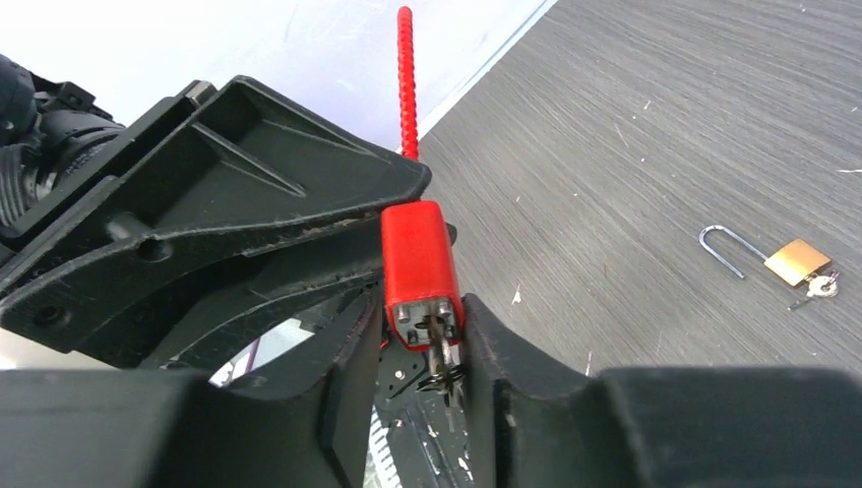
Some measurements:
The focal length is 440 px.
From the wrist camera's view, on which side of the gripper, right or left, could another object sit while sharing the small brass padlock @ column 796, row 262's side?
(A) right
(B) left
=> (A) right
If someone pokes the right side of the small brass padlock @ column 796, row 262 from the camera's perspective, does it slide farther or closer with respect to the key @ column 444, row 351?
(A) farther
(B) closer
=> (B) closer
